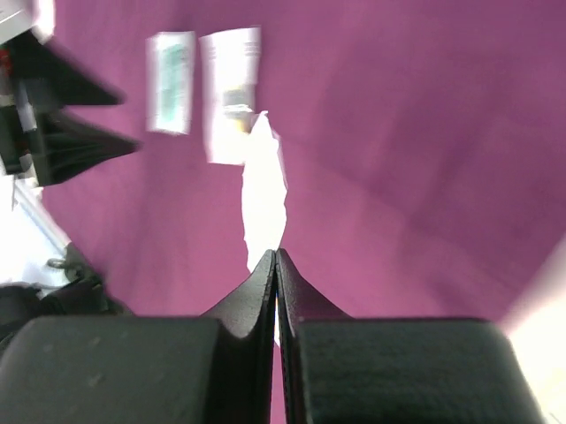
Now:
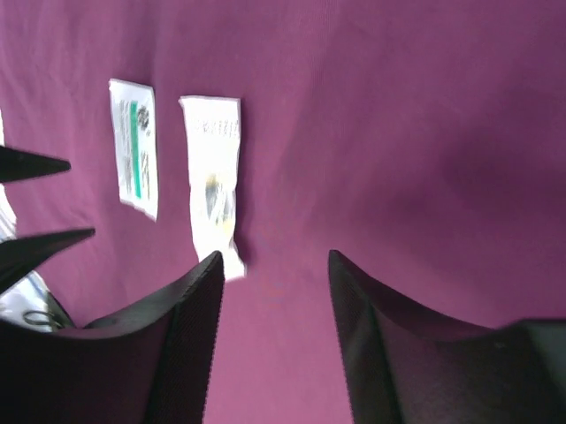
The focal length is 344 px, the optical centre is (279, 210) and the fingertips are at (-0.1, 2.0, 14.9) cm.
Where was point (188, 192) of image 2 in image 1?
[213, 104]
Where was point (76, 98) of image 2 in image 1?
[124, 54]
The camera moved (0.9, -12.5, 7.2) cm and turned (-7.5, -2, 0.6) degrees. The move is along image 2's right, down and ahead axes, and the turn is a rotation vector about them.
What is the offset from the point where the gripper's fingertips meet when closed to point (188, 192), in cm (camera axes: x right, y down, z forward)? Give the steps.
Match in image 1: (213, 104)
Lens distortion: small
Without the rotation = (213, 104) rotated by (7.5, 2, -0.6) degrees = (221, 54)
Disparity in y = 54 - 192 = -138 px
Pixels from centre = 54 - 210 = -156 px
Depth = (focal length × move down - pixels from centre × move ahead) / disparity = (344 × (-12.5) - (-156) × 7.2) / (-138) = (-4300 - (-1123.2)) / (-138) = -3176.8 / (-138) = 23.0 cm
Right of the camera = (x - centre x) × depth / focal length = (188 - 279) × 23.0 / 344 = -6.1 cm
Down from the camera = (y - centre y) × depth / focal length = (192 - 210) × 23.0 / 344 = -1.2 cm
Offset = (right, down, depth) - fingertips = (-6.1, -1.2, 23.0) - (-0.1, 2.0, 14.9) = (-6.0, -3.2, 8.1) cm
Is that point where the fingertips would close? no
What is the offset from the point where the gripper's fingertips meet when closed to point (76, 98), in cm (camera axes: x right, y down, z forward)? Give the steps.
Match in image 1: (124, 54)
Lens distortion: small
Without the rotation = (124, 54) rotated by (7.5, 2, -0.6) degrees = (126, 1)
Disparity in y = 1 - 98 = -97 px
Pixels from centre = 1 - 210 = -209 px
Depth = (focal length × move down - pixels from centre × move ahead) / disparity = (344 × (-12.5) - (-209) × 7.2) / (-97) = (-4300 - (-1504.8)) / (-97) = -2795.2 / (-97) = 28.8 cm
Right of the camera ≈ -17.2 cm
Down from the camera ≈ -9.6 cm
Offset = (right, down, depth) - fingertips = (-17.2, -9.6, 28.8) - (-0.1, 2.0, 14.9) = (-17.1, -11.6, 13.9) cm
Is that point where the fingertips would close? no
